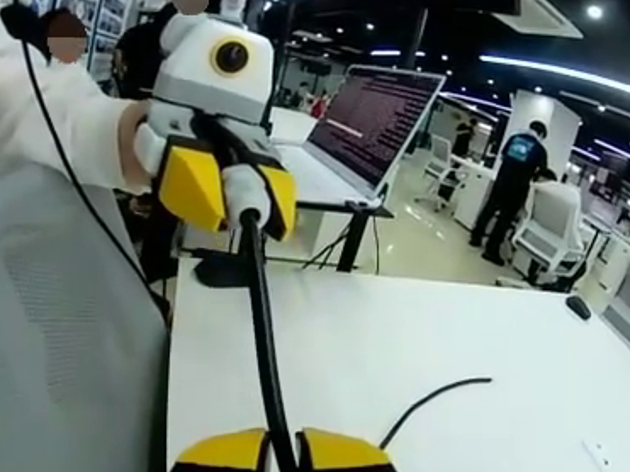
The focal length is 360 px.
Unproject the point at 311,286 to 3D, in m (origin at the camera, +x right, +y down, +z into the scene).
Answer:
(-0.005, 0.082, 0.583)

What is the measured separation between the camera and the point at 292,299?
53.4 centimetres

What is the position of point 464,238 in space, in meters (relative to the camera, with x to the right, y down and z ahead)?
(1.605, -0.001, 3.616)

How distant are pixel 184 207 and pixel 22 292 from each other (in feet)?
0.478

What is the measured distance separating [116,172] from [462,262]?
3091 mm

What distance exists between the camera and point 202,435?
0.932 ft

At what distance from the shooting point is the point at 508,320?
663mm

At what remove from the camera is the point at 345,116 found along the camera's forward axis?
725 millimetres

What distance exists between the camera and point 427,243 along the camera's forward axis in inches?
122.83

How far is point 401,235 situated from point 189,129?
3086mm

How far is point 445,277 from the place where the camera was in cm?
257.1

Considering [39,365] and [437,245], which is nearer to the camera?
[39,365]

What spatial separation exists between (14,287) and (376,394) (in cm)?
38.8

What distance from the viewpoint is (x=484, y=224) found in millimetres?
3340

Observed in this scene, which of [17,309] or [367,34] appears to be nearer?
[17,309]

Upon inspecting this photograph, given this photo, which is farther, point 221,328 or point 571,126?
point 571,126

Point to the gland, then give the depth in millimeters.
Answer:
[247, 219], 148 millimeters

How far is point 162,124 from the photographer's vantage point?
18.1 cm

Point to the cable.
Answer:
[264, 337]
